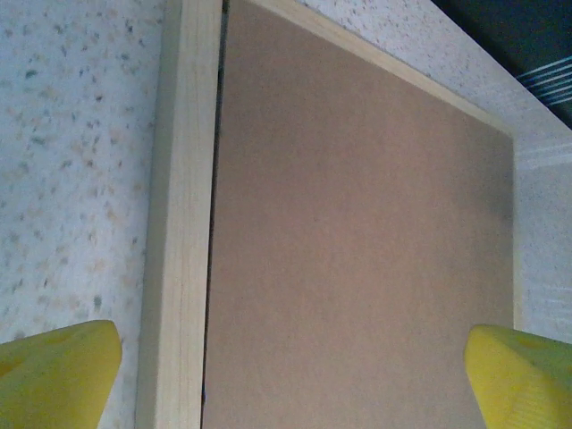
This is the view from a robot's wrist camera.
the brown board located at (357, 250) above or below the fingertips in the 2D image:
above
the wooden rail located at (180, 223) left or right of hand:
left
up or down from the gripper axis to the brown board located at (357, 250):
down
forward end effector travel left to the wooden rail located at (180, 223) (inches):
2.6
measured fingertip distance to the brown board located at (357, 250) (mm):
134
